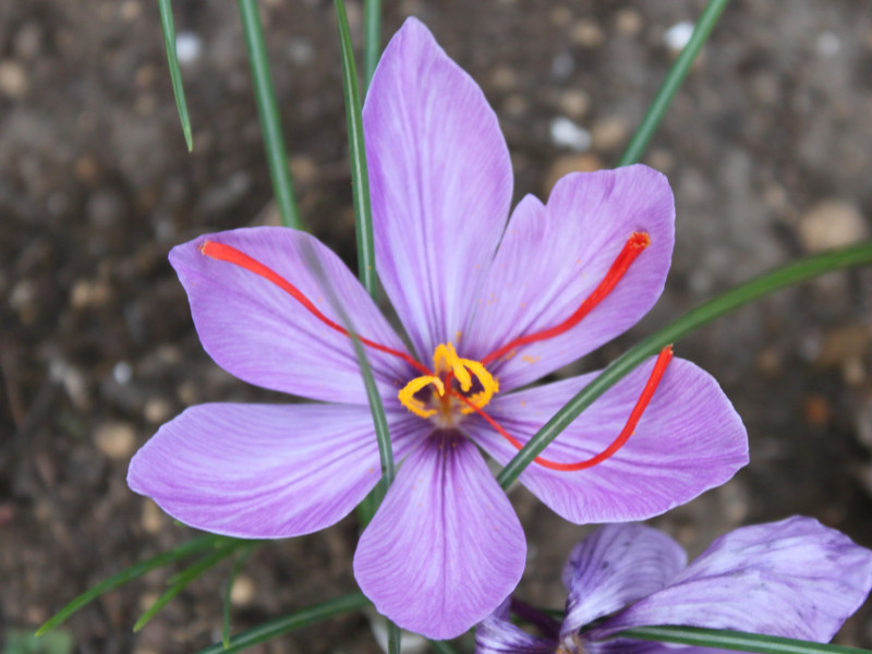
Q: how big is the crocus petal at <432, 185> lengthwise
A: approx. 1.6 in
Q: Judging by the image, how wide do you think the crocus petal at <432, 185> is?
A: approx. 0.7 in
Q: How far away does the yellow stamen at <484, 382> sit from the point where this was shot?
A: approx. 6.0 in
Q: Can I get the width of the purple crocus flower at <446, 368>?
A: approx. 2.8 in
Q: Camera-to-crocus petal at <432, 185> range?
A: approx. 6.3 in
